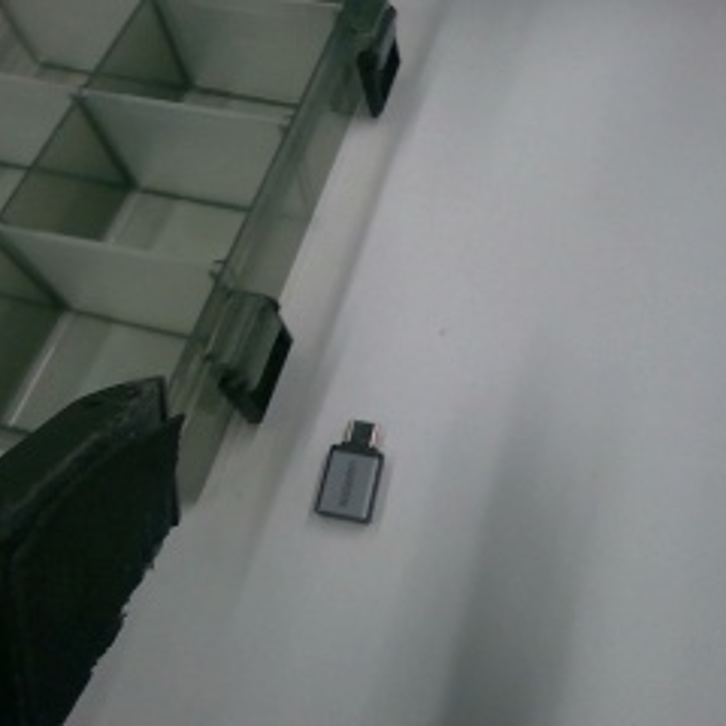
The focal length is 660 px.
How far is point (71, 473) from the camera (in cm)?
6.6
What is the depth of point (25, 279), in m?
0.181
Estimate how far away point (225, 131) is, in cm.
18.4
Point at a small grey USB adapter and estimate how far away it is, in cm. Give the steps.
Position in the image: (355, 461)
Opposite edges: (341, 519), (365, 422)
Size in the image = sqrt((365 - 341)^2 + (519 - 422)^2) = 100 px
Actual size ≈ 2.7 cm
Distance from the camera = focal length * actual size / size in the image = 660 * 2.7 / 100 = 17.8 cm
